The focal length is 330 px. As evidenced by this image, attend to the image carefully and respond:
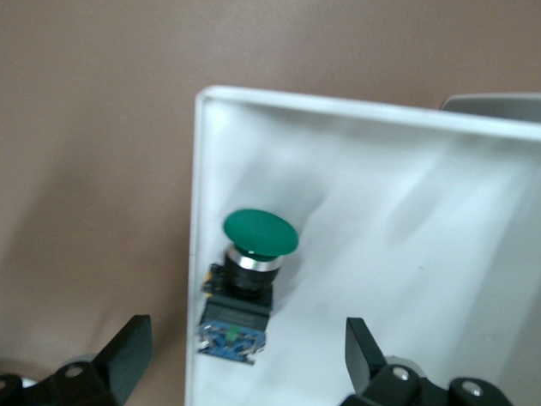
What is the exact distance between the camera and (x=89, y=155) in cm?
25.1

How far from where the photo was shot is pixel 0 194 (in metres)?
0.260

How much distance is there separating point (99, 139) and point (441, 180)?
231 mm

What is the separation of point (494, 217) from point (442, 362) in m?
0.092

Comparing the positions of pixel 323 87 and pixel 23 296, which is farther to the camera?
pixel 23 296

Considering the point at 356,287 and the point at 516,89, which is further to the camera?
the point at 516,89

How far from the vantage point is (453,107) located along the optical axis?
22.8 centimetres

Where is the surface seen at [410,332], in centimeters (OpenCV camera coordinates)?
(8.3, 7.7, 19.4)

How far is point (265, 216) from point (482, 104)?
14.6cm

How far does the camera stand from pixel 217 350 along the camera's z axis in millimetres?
175

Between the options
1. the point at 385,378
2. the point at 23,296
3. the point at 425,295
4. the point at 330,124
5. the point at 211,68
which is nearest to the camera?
the point at 385,378

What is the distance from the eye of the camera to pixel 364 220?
17.5 cm

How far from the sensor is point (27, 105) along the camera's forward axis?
0.238 metres

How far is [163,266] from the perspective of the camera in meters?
0.282

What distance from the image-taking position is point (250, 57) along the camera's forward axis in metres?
0.230

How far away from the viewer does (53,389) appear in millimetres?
99

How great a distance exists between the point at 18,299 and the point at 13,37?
0.214 meters

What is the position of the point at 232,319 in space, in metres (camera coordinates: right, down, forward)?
(-0.019, 0.060, 0.169)

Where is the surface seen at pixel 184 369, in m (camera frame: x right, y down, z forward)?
(-0.082, 0.160, 0.316)

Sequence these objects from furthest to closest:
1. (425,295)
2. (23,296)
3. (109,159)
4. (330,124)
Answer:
(23,296) → (109,159) → (425,295) → (330,124)

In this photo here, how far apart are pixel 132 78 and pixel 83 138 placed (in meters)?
0.059

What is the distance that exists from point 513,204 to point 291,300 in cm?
12.8
